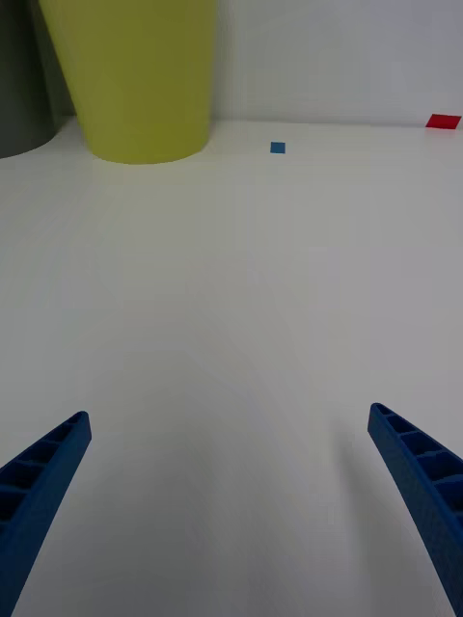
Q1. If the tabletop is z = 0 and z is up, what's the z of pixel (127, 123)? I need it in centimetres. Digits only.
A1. 4.7

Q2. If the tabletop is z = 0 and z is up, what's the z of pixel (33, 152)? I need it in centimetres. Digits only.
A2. 0.0

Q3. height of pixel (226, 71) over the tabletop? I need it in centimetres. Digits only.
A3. 6.5

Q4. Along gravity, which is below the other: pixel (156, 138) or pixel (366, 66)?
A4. pixel (156, 138)

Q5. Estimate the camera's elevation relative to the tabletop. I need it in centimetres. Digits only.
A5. 18.3

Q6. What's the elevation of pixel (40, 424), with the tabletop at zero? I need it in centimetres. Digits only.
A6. 0.0

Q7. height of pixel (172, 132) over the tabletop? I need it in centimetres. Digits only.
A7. 3.4

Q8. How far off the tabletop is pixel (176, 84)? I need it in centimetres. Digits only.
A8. 8.4

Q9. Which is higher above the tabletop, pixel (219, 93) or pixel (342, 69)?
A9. pixel (342, 69)

